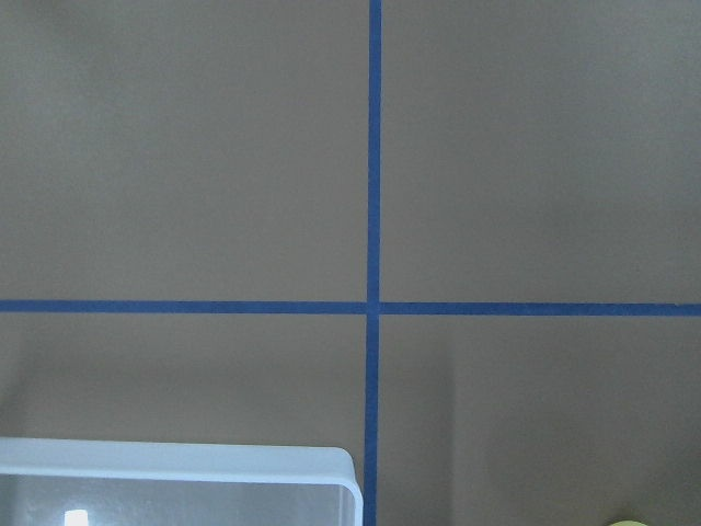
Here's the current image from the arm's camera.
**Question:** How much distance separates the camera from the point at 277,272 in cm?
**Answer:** roughly 40.4 cm

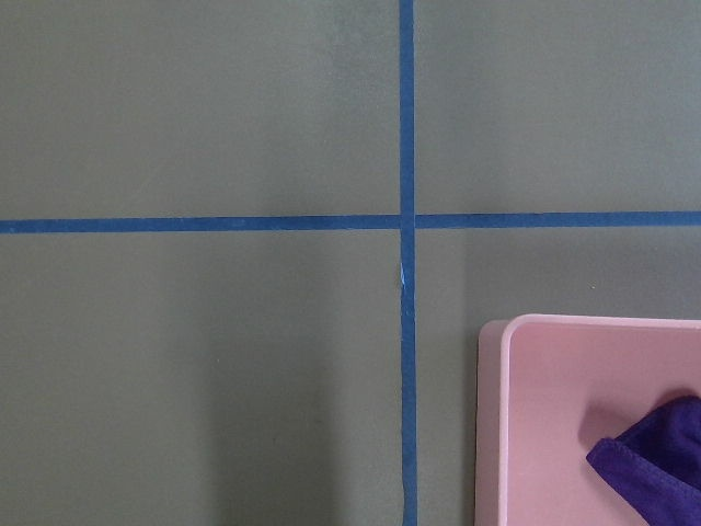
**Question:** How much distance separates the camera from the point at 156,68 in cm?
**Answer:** roughly 37.2 cm

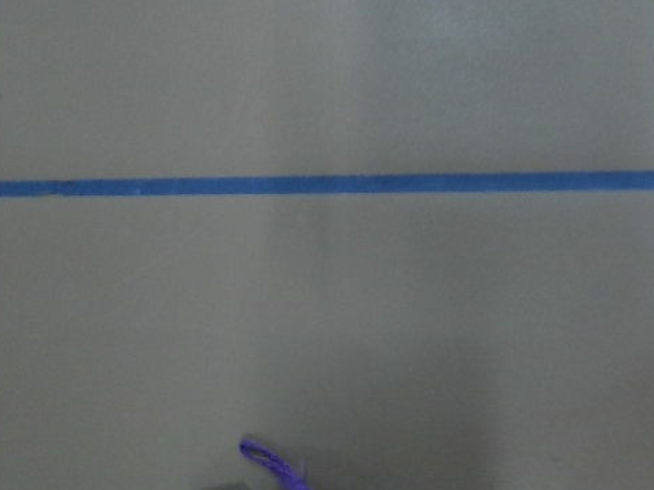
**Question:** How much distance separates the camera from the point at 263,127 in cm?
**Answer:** roughly 35.5 cm

